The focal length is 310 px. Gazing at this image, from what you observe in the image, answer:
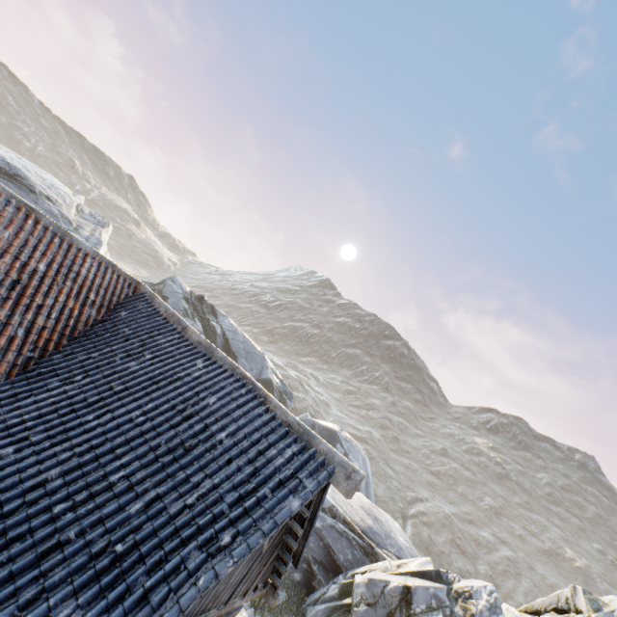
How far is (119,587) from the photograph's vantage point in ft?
10.5

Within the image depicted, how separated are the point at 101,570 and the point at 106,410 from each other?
2385 millimetres

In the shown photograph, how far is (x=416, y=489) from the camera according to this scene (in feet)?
149

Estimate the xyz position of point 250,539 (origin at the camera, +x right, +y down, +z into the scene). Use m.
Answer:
(-0.69, 2.75, 3.68)

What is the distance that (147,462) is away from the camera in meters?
4.40

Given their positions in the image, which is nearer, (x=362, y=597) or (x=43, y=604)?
(x=43, y=604)

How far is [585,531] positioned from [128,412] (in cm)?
9541

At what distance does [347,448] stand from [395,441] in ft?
126

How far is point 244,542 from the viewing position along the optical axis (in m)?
3.66

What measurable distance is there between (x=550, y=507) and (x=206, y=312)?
84.6 meters

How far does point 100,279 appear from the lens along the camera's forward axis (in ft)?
25.4

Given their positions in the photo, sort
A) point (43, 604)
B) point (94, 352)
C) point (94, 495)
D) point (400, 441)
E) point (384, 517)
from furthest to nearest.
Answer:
point (400, 441) > point (384, 517) > point (94, 352) > point (94, 495) > point (43, 604)

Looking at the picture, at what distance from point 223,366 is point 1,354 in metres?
3.80

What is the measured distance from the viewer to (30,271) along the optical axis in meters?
6.27

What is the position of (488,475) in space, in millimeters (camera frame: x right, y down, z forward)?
(37956, 35310, 65125)

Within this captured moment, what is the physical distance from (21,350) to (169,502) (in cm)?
431

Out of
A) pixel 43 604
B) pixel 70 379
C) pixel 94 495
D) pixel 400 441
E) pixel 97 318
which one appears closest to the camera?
pixel 43 604

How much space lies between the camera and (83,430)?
473cm

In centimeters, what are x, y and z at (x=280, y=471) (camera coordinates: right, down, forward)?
(-42, 239, 452)

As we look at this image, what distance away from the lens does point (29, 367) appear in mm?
5750

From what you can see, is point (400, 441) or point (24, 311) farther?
point (400, 441)

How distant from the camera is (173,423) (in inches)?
196

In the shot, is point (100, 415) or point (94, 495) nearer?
point (94, 495)
